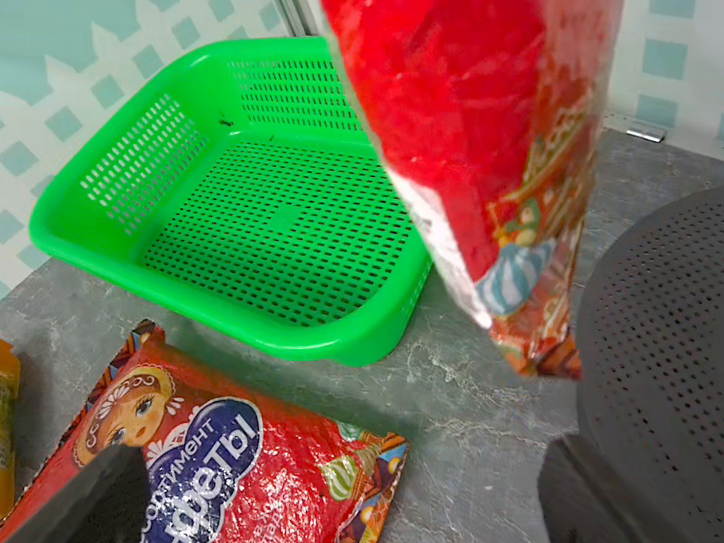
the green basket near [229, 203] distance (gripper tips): 0.44 metres
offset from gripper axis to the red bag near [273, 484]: left by 0.04 metres, down by 0.17 metres
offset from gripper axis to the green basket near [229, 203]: left by 0.12 metres, down by 0.14 metres
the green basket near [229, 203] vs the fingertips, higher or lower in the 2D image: higher
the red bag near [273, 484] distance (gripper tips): 0.22 metres
